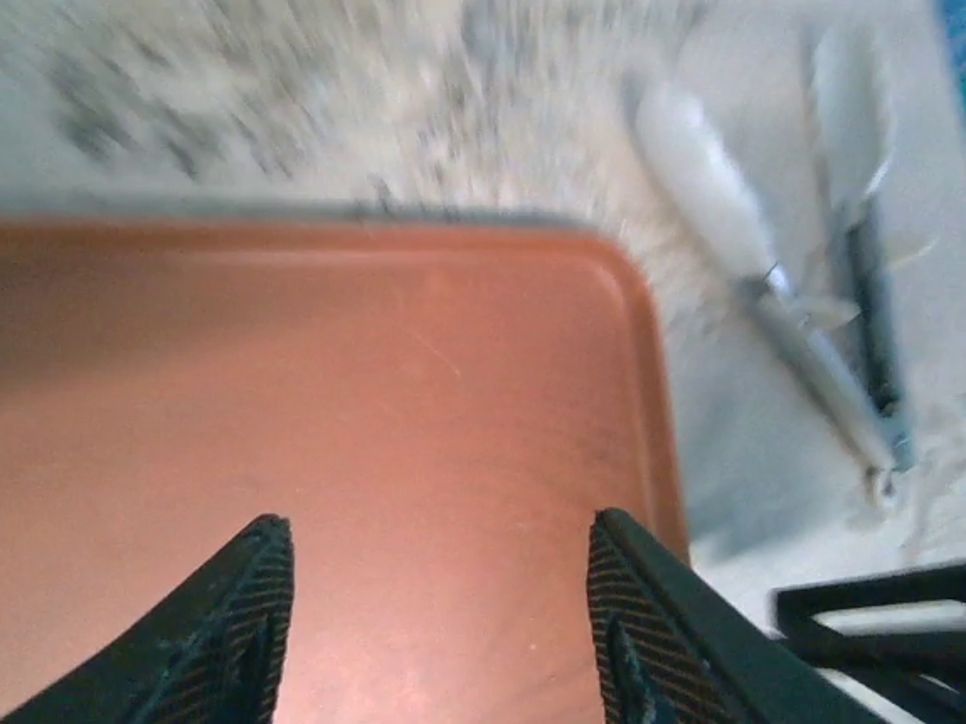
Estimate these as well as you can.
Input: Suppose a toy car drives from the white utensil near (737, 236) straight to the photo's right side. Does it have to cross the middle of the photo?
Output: no
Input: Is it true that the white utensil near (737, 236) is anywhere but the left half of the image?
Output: yes
